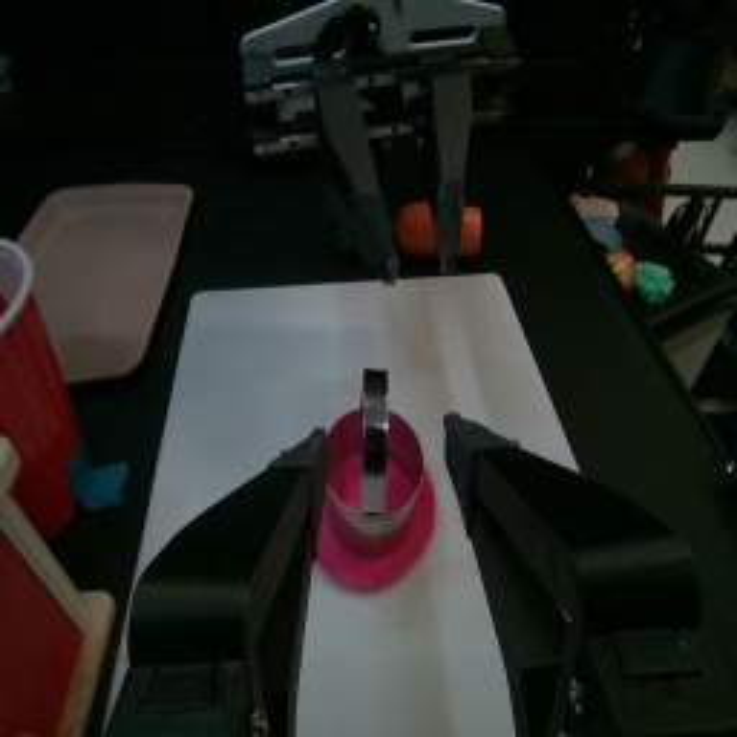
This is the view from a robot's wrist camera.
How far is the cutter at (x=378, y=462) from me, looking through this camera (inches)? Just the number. 8.0
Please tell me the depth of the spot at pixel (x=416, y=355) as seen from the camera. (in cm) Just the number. 34.0
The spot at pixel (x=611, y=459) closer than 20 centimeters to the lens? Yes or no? no
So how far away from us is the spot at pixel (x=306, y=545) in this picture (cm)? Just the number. 11.9
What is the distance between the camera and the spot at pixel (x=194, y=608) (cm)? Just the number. 7.1
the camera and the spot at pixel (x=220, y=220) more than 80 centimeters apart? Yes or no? no
